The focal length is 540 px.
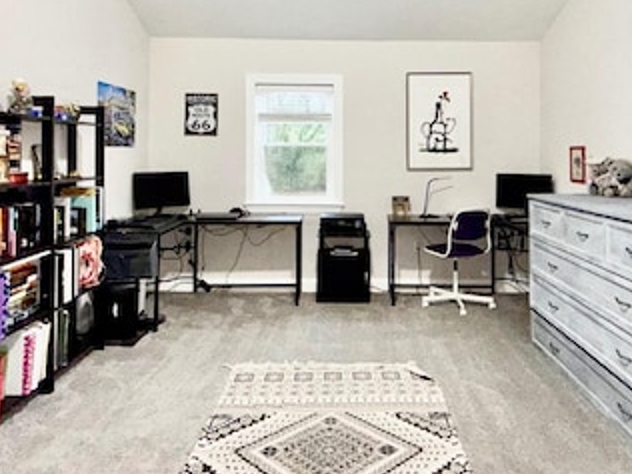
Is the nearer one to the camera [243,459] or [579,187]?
[243,459]

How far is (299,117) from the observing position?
17.1 feet

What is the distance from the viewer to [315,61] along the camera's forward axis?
5.06 metres

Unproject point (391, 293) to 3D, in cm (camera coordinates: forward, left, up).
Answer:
(489, -69, -45)

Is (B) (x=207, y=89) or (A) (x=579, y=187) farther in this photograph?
(B) (x=207, y=89)

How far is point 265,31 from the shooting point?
4870mm

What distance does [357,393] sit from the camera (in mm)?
3136

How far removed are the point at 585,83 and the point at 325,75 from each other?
7.70 ft

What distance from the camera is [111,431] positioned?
280cm

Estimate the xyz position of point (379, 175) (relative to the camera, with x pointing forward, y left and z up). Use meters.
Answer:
(5.23, -0.64, 0.65)

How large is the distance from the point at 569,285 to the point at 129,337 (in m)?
2.93

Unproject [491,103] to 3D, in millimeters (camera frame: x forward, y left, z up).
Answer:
(5070, -1744, 1347)

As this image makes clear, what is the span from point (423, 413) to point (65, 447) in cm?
168

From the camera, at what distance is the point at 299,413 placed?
2.94 m

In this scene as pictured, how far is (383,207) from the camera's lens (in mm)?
5294

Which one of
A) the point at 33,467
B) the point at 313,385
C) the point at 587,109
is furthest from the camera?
the point at 587,109

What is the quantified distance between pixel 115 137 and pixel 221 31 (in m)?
1.41

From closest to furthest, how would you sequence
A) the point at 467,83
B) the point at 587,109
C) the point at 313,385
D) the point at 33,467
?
the point at 33,467
the point at 313,385
the point at 587,109
the point at 467,83

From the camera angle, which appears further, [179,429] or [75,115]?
[75,115]

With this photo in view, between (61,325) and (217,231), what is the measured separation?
2.09 m

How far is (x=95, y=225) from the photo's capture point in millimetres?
3685

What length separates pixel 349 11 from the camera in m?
4.51

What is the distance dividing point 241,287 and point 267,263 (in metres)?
0.33
